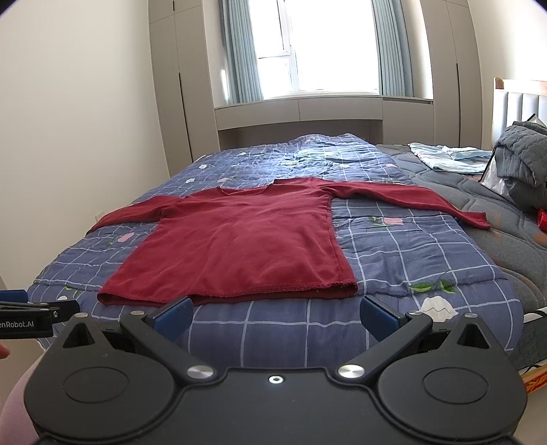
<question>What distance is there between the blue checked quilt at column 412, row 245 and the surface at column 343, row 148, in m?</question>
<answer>My estimate is 0.981 m.</answer>
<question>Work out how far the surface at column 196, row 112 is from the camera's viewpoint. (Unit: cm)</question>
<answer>About 210.1 cm.</answer>
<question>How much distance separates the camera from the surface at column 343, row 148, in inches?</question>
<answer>It's roughly 50.2 in from the lens.</answer>
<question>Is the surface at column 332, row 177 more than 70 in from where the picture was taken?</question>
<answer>No</answer>
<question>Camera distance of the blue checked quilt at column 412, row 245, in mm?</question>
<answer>The depth is 399 mm.</answer>
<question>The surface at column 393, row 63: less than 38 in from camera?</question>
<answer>No</answer>
